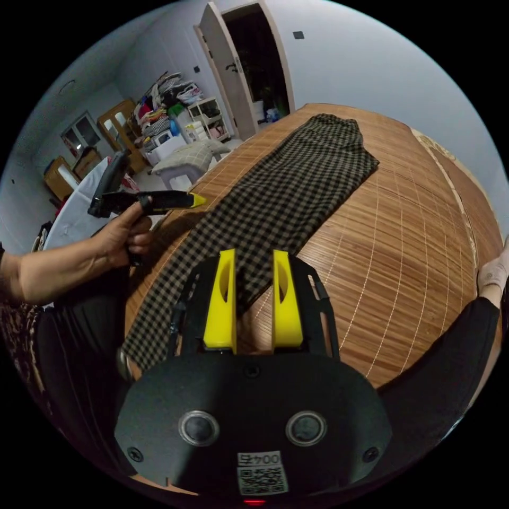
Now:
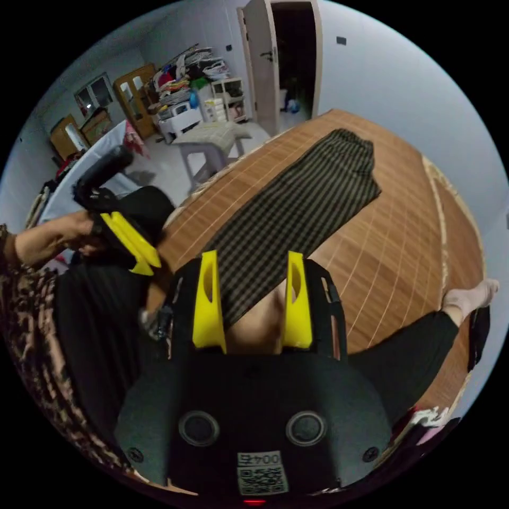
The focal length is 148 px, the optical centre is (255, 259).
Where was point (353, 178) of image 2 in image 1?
[343, 155]
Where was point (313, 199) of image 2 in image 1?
[295, 189]
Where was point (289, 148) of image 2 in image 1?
[261, 147]
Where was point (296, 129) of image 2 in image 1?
[268, 128]
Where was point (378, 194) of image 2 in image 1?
[376, 166]
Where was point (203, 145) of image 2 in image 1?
[180, 168]
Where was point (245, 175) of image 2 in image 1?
[213, 184]
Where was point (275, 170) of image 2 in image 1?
[246, 170]
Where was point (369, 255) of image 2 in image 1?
[389, 246]
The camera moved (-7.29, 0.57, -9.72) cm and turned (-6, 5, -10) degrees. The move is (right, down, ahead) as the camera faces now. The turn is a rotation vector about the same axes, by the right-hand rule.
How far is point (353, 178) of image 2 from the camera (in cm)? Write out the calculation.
Same point in image 1: (343, 155)
Lens distortion: too large to triangulate
Depth by eye ≈ 39.0 cm
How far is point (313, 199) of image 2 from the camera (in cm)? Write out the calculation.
Same point in image 1: (295, 189)
Lens distortion: too large to triangulate
Depth by eye ≈ 36.3 cm
